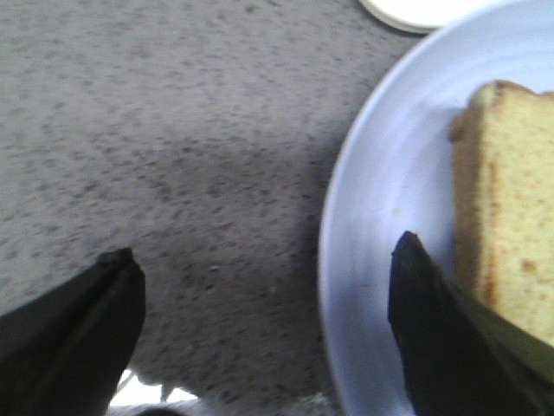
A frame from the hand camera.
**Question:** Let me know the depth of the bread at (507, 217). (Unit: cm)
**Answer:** It's roughly 15.7 cm from the lens.

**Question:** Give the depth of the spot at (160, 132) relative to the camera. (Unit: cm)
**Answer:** 18.0 cm.

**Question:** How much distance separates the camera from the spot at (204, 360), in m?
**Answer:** Approximately 0.162 m.

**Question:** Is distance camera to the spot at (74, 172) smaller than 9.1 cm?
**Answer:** No

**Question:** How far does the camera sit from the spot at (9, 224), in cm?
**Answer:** Estimated at 16.8 cm.

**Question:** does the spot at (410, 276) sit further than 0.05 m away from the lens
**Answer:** Yes

